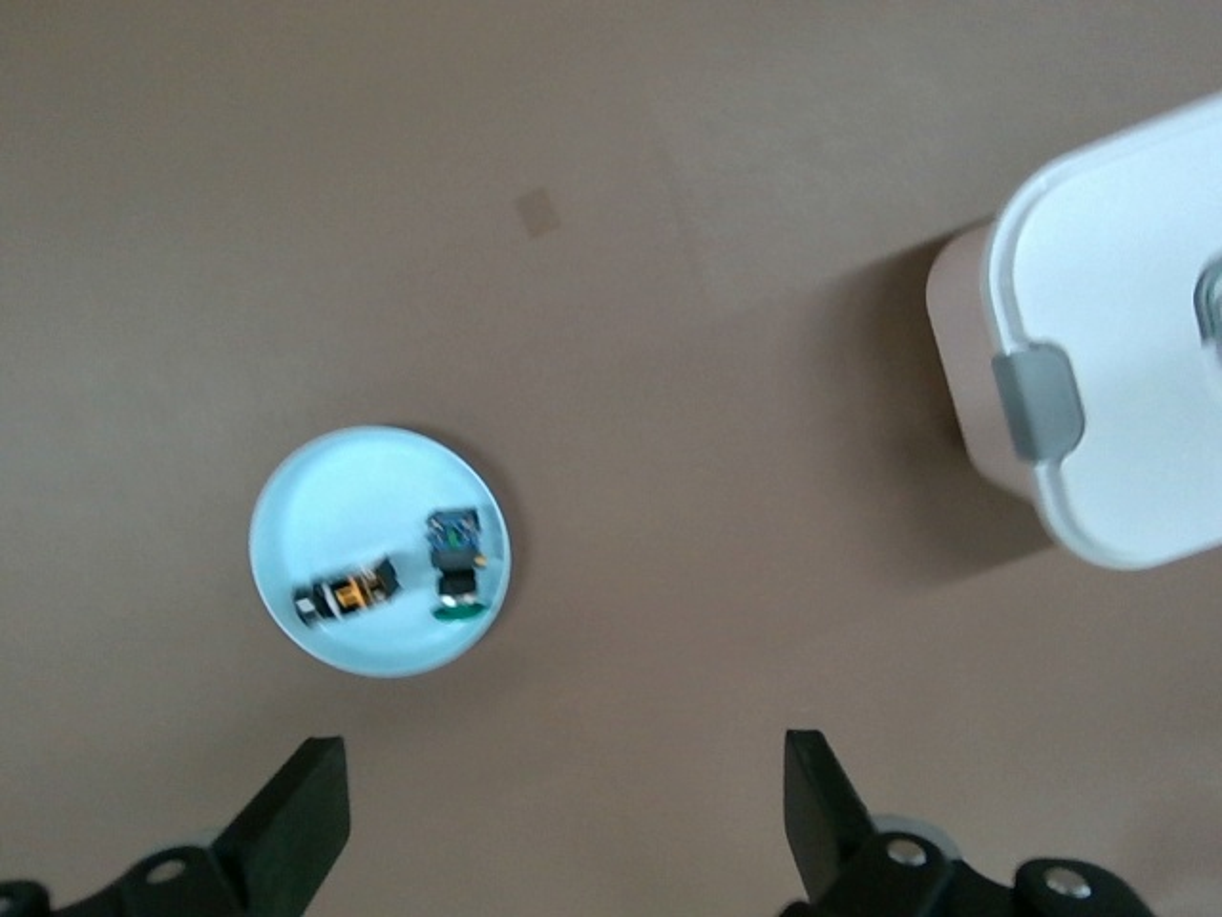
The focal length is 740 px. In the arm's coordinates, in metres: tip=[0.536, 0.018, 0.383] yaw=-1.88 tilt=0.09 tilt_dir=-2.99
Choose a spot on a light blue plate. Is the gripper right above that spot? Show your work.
Light blue plate: at (350, 501)
Going straight down, the gripper lands at: (581, 461)
Gap right in the image ≈ -0.170 m
Gap up in the image ≈ -0.025 m
Image right, in the arm's axes = (cos(yaw), sin(yaw)) = (cos(-1.88), sin(-1.88)) = (-0.304, -0.953)
Image up, in the arm's axes = (-sin(yaw), cos(yaw)) = (0.953, -0.304)
Move = gap right × image right + gap up × image up = -0.170 × (-0.304, -0.953) + (-0.025) × (0.953, -0.304) = (0.028, 0.170) m
New position = tip + move = (0.536, 0.018) + (0.028, 0.170) = (0.564, 0.188) m
Distance to move = √(0.028² + 0.170²) = 0.172 m
Lined up (within 0.02 m)? 0.172 ≥ 0.02, so no
